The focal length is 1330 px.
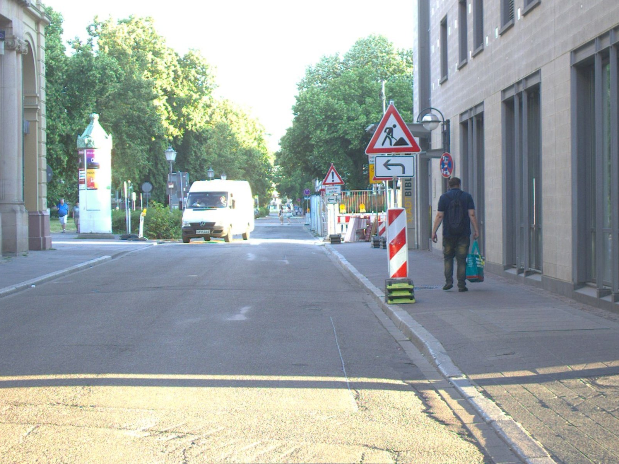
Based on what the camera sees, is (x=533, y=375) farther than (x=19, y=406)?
Yes

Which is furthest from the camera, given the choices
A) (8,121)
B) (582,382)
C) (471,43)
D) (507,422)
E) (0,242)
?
(8,121)

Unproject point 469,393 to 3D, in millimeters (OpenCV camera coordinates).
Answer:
(1336, 1342, 11096)

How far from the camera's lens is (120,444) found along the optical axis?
852 cm

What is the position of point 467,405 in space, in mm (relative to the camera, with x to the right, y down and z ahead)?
(1236, 1355, 10405)

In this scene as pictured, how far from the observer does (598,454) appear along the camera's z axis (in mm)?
8024

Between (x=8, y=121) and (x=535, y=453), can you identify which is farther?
(x=8, y=121)

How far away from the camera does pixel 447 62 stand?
1380 inches

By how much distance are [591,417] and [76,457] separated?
3.75 metres

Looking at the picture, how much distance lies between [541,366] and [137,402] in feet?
12.7

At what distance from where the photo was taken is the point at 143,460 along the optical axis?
8022 millimetres

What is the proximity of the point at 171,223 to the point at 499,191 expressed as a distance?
33779mm

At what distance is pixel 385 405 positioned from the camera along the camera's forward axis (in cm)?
1039

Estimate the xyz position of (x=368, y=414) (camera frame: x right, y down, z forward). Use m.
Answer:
(0.44, 1.36, 9.97)

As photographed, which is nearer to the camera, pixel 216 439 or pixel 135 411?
pixel 216 439

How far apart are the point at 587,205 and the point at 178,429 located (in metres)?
10.5

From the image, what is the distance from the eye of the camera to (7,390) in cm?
1119

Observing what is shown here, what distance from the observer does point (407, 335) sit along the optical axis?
16085mm

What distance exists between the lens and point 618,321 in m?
15.6

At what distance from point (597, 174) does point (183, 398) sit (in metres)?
9.42

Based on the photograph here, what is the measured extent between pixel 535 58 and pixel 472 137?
8.35 meters

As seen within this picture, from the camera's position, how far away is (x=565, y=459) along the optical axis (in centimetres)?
803

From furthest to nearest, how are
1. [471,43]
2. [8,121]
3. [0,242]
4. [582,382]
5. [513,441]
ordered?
[8,121], [0,242], [471,43], [582,382], [513,441]
